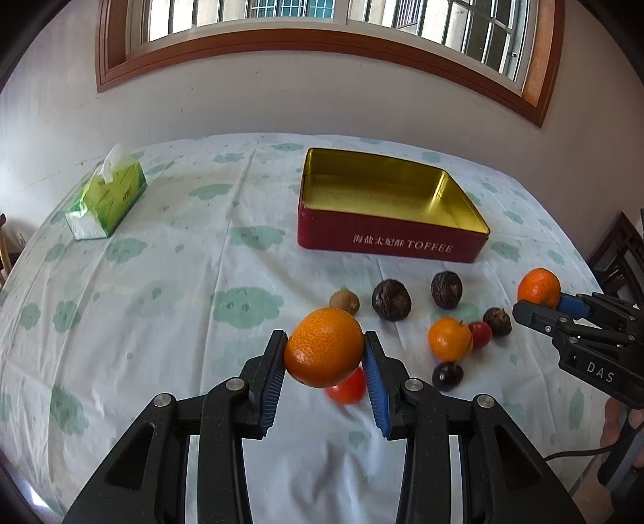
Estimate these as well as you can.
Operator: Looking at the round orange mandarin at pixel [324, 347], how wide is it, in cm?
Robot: 3
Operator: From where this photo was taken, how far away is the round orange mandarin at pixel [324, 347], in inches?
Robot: 4
